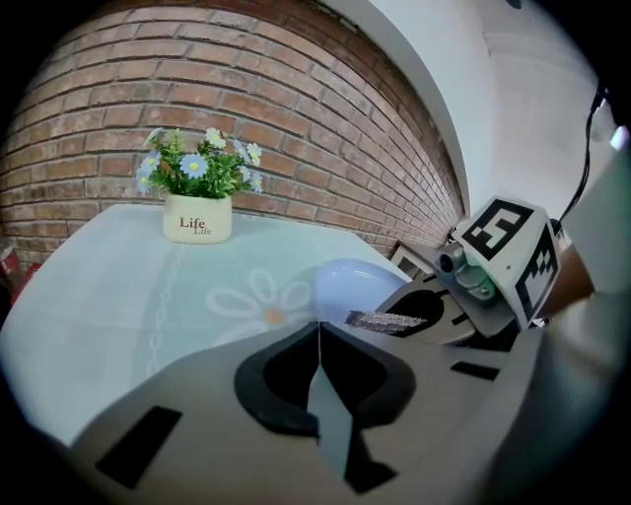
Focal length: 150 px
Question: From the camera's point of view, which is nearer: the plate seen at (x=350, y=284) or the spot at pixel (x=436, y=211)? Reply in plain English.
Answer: The plate seen at (x=350, y=284) is nearer.

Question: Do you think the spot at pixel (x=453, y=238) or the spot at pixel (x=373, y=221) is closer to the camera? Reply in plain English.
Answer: Looks like the spot at pixel (x=373, y=221).

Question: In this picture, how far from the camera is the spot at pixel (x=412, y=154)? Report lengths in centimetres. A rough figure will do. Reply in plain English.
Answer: The depth is 57 cm.

